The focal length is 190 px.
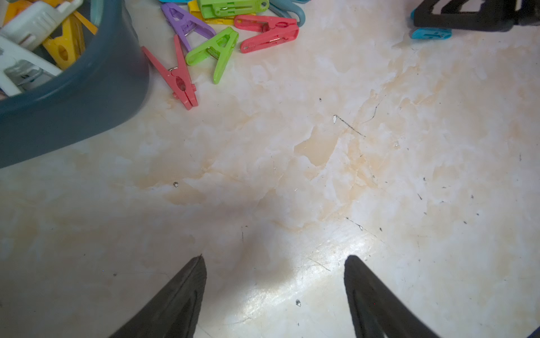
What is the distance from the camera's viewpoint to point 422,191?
0.587 feet

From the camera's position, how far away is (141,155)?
0.141m

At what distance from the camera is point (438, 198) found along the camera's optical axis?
181 millimetres

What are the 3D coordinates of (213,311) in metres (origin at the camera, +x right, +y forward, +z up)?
(-0.041, 0.134, -0.098)

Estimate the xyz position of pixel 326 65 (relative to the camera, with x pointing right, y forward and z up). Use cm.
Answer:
(5.4, 18.1, 8.8)

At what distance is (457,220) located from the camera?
0.181 metres

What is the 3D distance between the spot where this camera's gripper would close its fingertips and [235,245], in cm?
5.5

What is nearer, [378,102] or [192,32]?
[192,32]

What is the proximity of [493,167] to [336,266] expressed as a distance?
0.660ft

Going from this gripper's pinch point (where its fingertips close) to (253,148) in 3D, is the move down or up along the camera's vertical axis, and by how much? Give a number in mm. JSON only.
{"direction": "up", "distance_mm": 62}

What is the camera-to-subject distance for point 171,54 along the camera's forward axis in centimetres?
15.5

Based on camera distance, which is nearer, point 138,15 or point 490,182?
point 138,15

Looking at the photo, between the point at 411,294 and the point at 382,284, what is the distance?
13.0cm

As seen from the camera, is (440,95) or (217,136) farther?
(440,95)

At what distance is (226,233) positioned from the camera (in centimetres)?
14.3

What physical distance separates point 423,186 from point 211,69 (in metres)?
0.218

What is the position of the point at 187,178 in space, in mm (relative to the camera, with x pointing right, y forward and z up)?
(-63, 144, -11)

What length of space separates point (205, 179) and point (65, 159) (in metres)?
0.096

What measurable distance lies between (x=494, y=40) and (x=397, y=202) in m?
0.239

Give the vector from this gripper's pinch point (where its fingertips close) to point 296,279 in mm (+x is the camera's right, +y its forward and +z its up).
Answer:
(20, 51, -34)

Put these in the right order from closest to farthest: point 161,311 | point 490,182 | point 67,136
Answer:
point 161,311 < point 67,136 < point 490,182

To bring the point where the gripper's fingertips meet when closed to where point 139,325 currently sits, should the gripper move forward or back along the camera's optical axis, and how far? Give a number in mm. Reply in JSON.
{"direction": "back", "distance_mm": 38}

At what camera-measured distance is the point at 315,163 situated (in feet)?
0.538

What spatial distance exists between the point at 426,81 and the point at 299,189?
17.9 cm

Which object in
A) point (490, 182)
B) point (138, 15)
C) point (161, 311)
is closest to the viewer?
point (161, 311)

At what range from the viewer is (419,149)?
185 mm

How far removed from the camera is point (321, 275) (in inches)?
5.92
